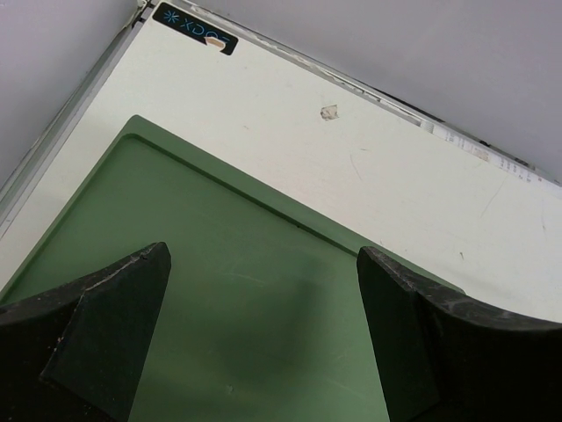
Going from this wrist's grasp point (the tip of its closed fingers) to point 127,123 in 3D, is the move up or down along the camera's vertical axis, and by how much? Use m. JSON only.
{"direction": "up", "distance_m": 0.060}

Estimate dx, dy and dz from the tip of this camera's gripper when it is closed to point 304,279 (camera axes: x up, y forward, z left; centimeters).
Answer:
(-1.4, 1.7, -2.0)

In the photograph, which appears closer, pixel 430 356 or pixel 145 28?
pixel 430 356

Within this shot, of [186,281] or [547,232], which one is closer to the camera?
[186,281]

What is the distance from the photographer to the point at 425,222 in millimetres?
468

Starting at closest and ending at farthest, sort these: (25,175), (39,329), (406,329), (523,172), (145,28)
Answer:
(39,329) → (406,329) → (25,175) → (145,28) → (523,172)

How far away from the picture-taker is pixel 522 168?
56.8 centimetres

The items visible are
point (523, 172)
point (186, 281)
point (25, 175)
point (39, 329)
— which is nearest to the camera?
point (39, 329)

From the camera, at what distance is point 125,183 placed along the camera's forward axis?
157mm

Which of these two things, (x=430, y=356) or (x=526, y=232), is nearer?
(x=430, y=356)

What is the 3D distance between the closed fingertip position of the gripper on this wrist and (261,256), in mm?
15

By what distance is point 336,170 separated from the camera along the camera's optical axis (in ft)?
1.486

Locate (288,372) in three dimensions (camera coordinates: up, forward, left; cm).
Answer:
(-7.0, 15.4, -0.6)

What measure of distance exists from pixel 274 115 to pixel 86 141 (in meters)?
0.225

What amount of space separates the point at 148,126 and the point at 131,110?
10.58 inches

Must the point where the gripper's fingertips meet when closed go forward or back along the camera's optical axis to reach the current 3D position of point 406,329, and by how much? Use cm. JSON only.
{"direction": "back", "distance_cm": 5.5}

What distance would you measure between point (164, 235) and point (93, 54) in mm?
385

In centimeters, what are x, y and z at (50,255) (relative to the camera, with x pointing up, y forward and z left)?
(-1.7, 14.2, 9.3)

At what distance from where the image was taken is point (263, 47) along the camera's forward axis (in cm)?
48.7

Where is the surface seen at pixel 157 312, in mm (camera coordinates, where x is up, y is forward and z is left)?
(-40, 141, 48)

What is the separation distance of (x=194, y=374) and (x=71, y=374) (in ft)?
0.229

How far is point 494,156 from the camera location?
1.834ft

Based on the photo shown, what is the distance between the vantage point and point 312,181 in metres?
0.438

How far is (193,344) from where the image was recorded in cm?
14.7

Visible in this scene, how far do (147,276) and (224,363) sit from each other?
52 mm

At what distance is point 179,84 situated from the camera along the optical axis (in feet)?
1.394

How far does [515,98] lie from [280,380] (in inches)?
20.61
